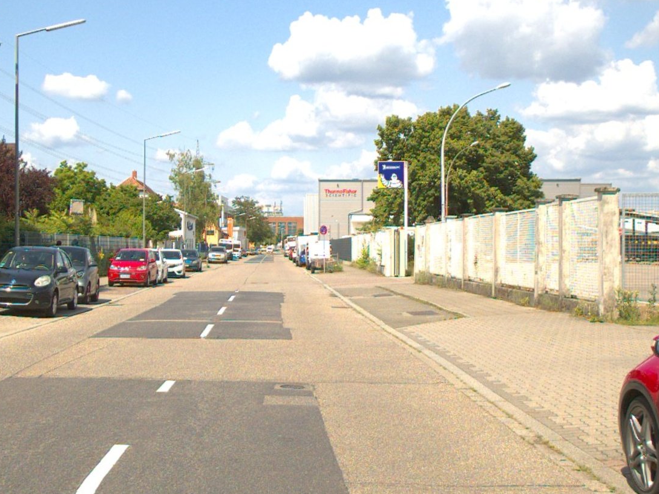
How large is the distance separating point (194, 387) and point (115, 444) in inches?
123

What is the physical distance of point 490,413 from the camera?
30.2 feet

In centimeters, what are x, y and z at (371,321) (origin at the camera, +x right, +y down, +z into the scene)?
(90, 153, 2095)

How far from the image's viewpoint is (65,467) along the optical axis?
667 cm

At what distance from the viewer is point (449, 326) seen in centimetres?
1863

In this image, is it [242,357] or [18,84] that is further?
[18,84]

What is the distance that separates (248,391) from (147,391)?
42.0 inches

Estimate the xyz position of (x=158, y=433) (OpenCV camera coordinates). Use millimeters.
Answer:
(-1418, 1473, 8011)

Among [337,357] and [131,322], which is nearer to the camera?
[337,357]

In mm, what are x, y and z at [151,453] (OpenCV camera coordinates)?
(-1304, 1446, 7096)

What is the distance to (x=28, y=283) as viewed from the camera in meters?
21.4

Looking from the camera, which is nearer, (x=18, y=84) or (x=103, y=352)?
(x=103, y=352)

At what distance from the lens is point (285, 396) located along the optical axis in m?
9.96

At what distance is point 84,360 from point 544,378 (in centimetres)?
593

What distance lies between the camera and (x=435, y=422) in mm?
8737

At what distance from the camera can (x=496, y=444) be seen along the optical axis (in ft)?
25.5

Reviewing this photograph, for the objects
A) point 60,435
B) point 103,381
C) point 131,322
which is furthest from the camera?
point 131,322

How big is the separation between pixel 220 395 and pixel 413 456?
11.2ft

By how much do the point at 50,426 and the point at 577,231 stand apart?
1485 centimetres

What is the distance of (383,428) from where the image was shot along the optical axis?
8435mm

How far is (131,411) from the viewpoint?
29.5 ft

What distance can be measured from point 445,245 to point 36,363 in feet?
81.3

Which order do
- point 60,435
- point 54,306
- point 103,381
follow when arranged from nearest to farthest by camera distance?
point 60,435
point 103,381
point 54,306
